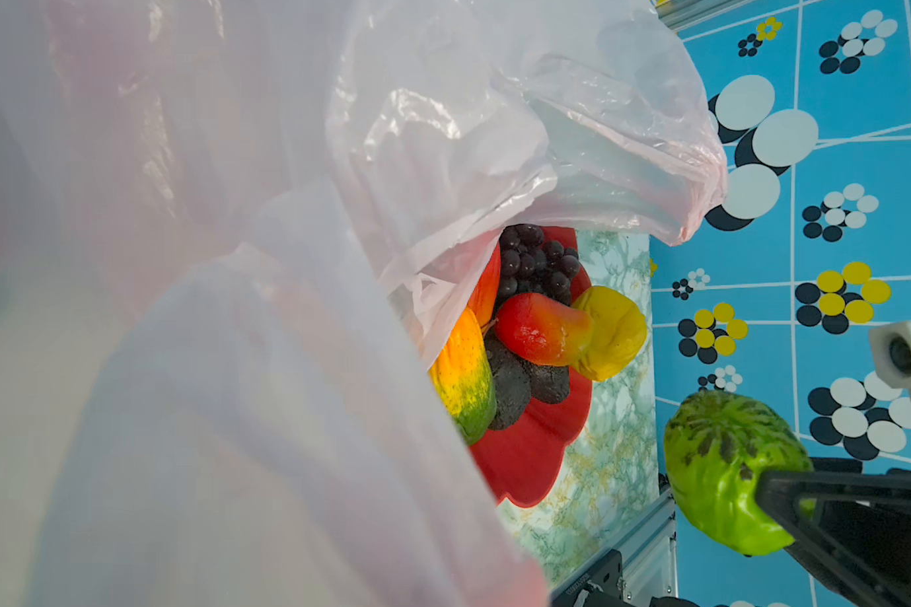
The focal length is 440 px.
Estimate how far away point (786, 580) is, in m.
0.640
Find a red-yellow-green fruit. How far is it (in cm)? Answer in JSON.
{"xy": [542, 329], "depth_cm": 33.4}
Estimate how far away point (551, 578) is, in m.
0.471
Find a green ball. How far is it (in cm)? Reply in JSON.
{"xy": [727, 437], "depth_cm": 22.1}
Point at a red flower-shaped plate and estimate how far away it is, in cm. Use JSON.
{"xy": [520, 454], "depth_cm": 39.0}
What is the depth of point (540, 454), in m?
0.398
